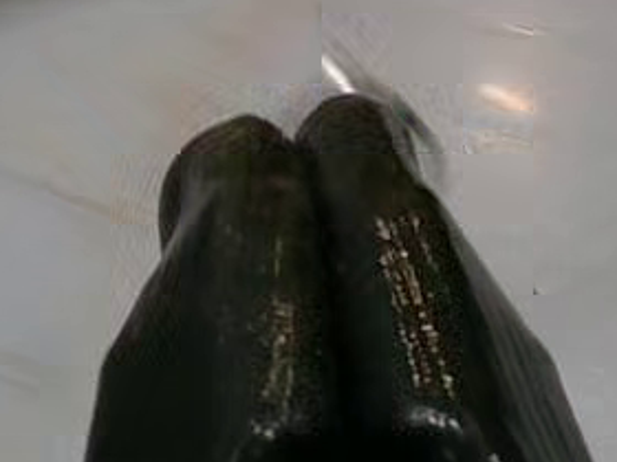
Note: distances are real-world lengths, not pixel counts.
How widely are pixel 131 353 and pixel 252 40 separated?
20.9 centimetres

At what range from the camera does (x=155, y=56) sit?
26.3 cm

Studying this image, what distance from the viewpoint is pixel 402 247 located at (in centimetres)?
6.9

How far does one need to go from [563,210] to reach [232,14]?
0.408 feet

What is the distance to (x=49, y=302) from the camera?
20.0 cm

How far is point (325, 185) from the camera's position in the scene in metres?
0.079

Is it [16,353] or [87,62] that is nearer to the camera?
[16,353]

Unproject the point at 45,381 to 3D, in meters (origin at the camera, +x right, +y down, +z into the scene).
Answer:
(-0.055, 0.031, 0.185)

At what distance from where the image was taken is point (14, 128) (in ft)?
0.799

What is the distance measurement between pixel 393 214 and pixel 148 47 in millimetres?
210

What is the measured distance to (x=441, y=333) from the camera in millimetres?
64

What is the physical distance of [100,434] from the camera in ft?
0.217

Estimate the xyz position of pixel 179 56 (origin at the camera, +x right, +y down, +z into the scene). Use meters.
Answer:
(-0.039, -0.053, 0.262)

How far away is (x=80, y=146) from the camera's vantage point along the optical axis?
23.7cm

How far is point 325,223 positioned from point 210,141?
0.061 ft

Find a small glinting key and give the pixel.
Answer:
[338, 71]
